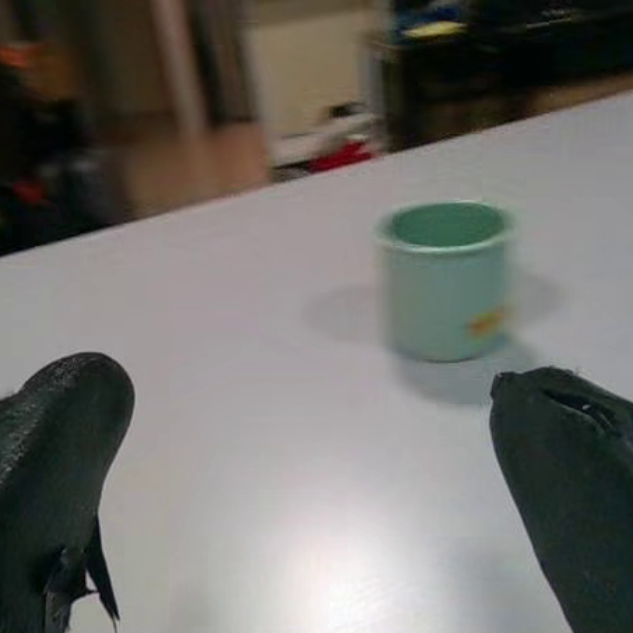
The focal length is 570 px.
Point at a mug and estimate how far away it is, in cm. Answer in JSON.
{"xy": [424, 275], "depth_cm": 31.9}
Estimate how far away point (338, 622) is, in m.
0.223
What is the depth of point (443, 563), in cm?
23.6
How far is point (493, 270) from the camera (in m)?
0.315
